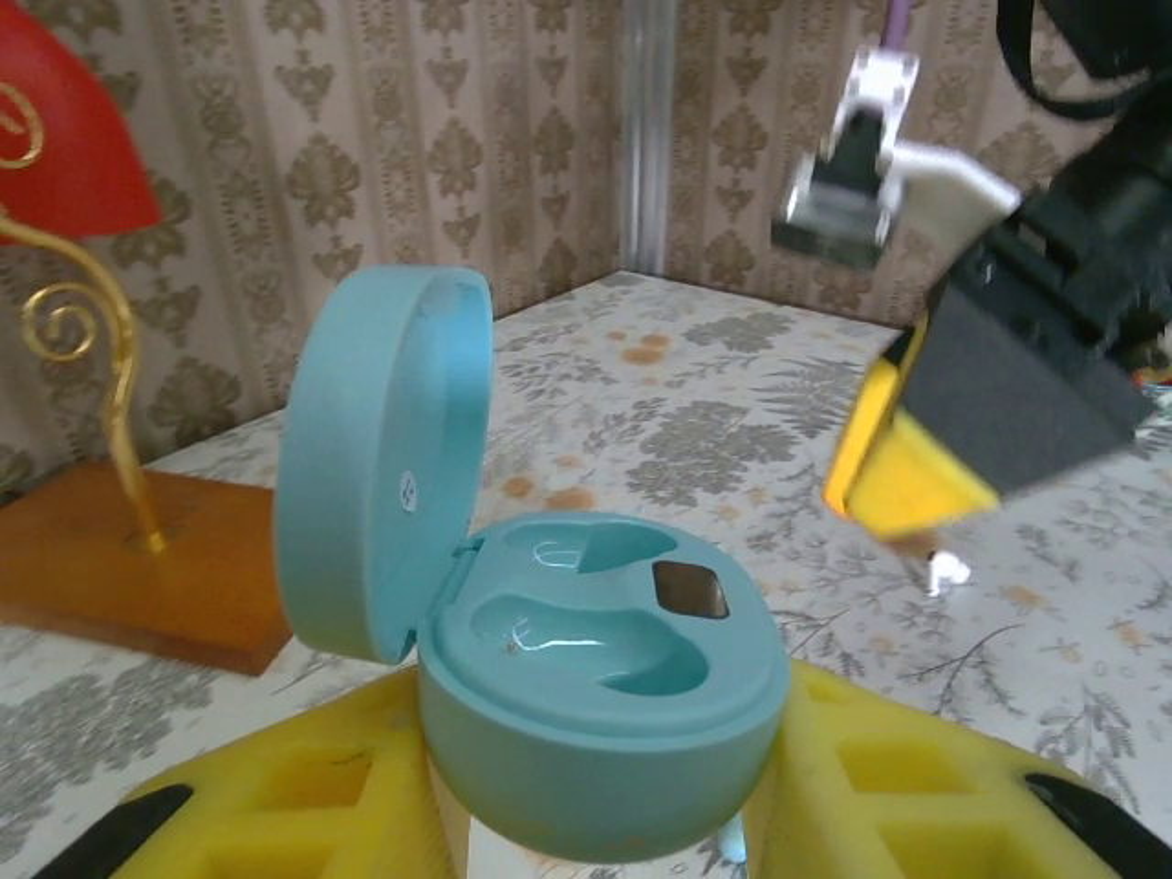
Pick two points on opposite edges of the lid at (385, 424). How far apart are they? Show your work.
Physical size ≈ 3.7 cm
Endpoints: (351, 655), (409, 268)
Size in the image = √((409 − 351)² + (655 − 268)²) = 391 px
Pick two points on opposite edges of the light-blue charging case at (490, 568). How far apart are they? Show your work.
Physical size ≈ 5.6 cm
Endpoints: (302, 358), (720, 825)
Size in the image = √((720 − 302)² + (825 − 358)²) = 627 px
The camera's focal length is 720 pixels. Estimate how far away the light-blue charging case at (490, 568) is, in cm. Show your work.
Depth = focal length × physical size / size in the image = 720 × 5.6 / 627 = 6.4 cm
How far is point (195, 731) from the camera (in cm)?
30.2
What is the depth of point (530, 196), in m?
0.748
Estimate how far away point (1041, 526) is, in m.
0.428
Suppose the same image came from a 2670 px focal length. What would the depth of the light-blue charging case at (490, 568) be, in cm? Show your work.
Depth = focal length × physical size / size in the image = 2670 × 5.6 / 627 = 23.8 cm
